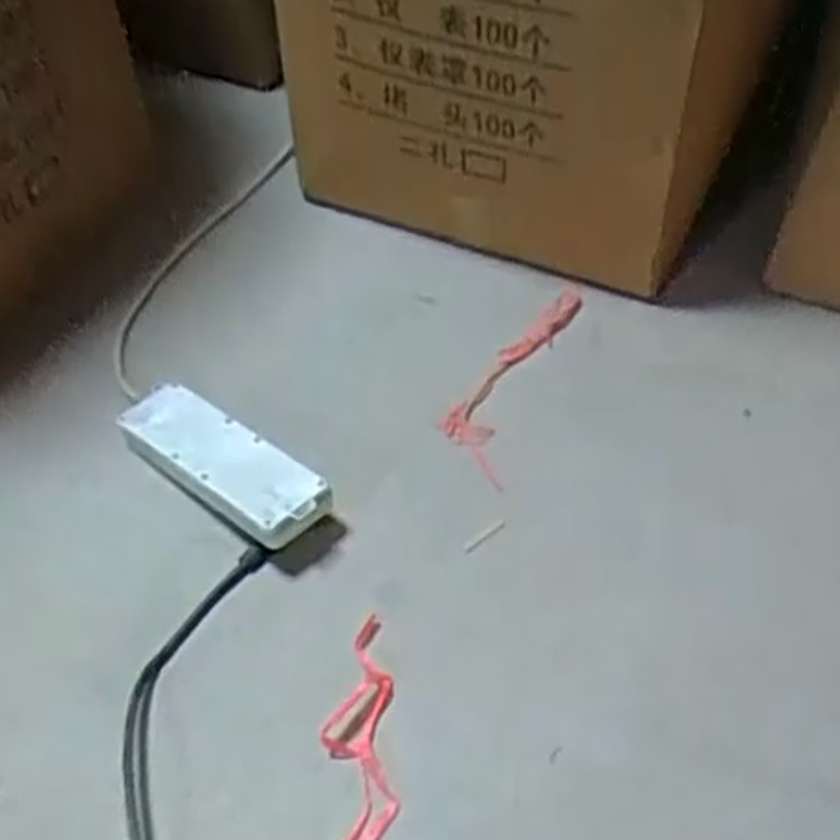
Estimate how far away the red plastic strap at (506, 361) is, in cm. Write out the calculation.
Edges: (575, 290), (488, 480)
Actual size: about 21.7 cm
Size in pixels = sqrt((575 - 488)^2 + (480 - 290)^2) = 209 px
Focal length: about 1050 px
Depth = focal length * actual size / size in pixels = 1050 * 21.7 / 209 = 109.0 cm
